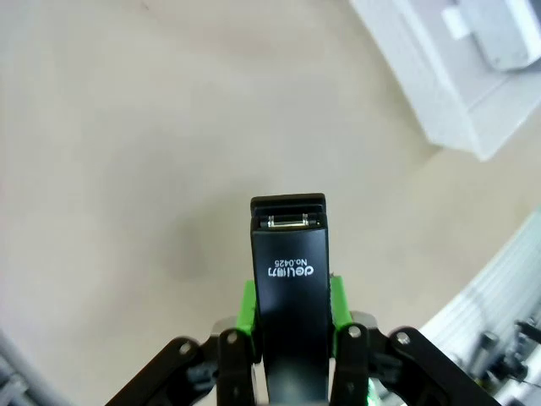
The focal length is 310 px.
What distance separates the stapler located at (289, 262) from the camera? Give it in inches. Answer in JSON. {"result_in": 4}
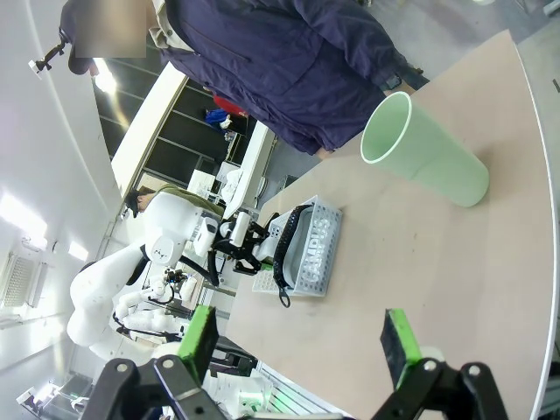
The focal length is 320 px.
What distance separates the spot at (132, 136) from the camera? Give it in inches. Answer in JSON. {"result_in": 224}
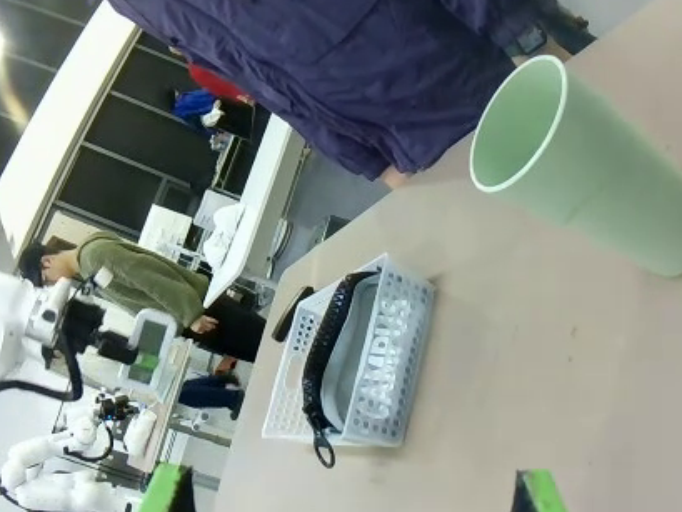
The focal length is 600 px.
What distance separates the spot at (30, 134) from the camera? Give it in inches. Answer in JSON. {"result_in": 222}
